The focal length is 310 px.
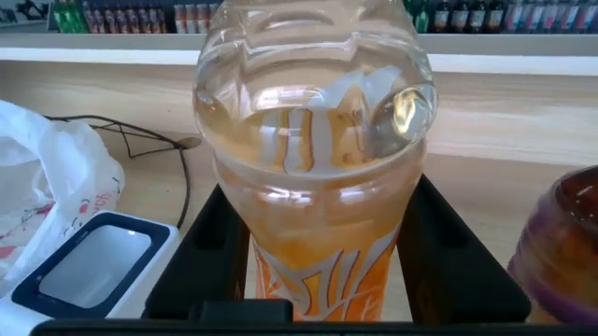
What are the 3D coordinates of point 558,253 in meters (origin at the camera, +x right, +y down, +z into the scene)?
(0.092, 0.030, 0.107)

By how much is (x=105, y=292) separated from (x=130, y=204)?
0.217 metres

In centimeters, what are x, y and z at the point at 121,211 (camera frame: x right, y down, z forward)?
(-23.5, 5.7, 40.9)

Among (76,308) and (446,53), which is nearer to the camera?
(76,308)

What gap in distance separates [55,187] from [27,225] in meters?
0.100

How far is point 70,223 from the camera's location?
12.91 inches

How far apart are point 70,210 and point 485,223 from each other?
18.58 inches

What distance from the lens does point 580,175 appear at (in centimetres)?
11.2

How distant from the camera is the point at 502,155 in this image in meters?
0.460

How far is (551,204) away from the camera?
0.373 ft

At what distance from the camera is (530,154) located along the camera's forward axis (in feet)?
1.474

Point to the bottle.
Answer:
(318, 140)

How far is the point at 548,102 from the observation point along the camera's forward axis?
401 millimetres

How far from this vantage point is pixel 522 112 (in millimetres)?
417

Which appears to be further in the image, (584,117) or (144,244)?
(584,117)

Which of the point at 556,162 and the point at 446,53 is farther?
the point at 556,162

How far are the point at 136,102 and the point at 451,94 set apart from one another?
557mm

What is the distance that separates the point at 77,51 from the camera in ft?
1.432
